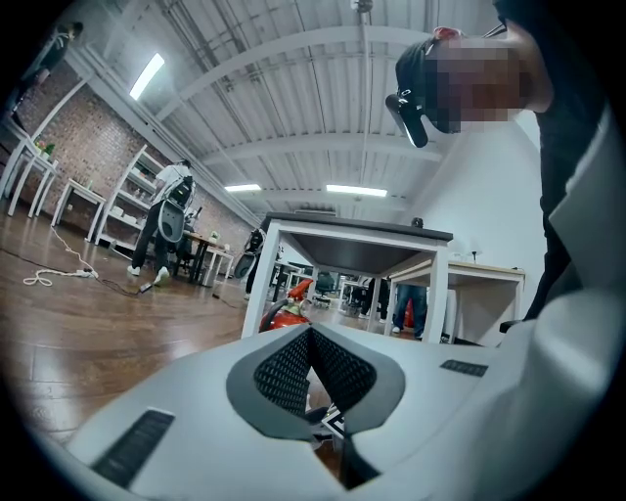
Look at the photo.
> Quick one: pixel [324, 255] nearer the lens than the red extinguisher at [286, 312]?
no
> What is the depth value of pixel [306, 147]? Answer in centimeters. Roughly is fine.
approximately 237 cm
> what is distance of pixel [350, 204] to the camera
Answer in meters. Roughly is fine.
approximately 3.88 m
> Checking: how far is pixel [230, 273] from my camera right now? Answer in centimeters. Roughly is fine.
approximately 527 cm
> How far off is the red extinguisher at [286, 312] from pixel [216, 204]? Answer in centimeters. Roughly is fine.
approximately 529 cm
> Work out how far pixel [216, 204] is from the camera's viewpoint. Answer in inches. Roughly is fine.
approximately 171 in
